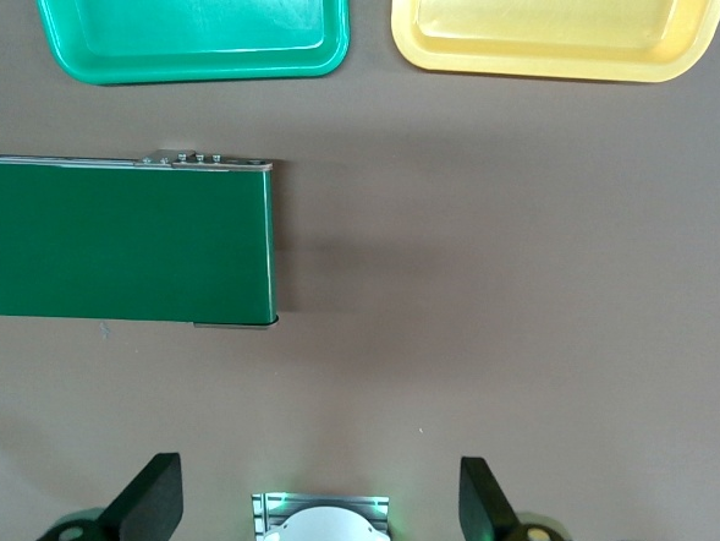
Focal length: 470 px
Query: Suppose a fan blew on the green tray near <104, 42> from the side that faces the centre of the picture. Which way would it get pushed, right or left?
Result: left
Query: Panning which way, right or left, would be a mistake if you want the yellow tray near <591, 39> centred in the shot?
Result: left
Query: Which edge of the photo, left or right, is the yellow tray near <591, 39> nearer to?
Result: right
